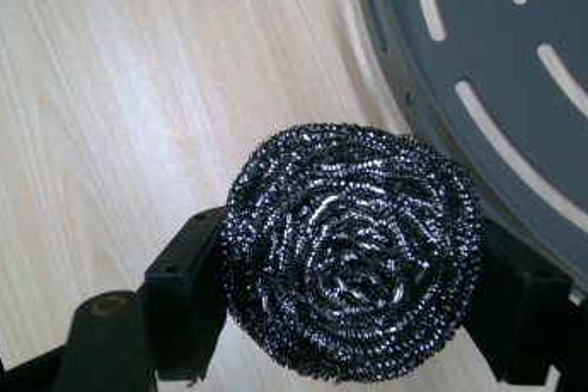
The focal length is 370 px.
Operator: Test: the shiny coil width greater than 89 millimetres? (Y/N)
Robot: N
Operator: How far does the camera sit from the shiny coil?
Robot: ~70 millimetres
